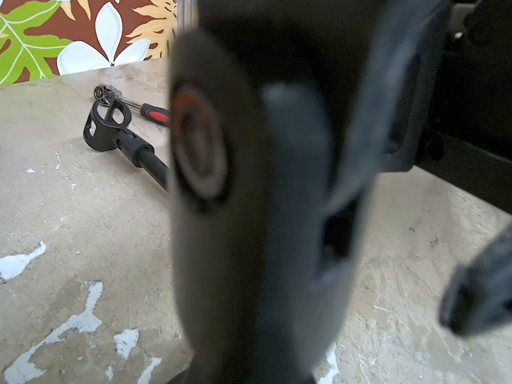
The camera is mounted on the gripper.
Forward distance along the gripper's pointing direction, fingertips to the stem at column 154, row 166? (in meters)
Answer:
0.172 m
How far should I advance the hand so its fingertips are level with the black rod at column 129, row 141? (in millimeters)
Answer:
194 mm
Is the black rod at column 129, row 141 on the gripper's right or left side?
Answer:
left
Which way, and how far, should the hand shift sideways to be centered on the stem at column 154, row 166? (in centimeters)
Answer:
8.8 cm left
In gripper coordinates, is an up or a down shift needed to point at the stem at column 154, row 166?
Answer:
down
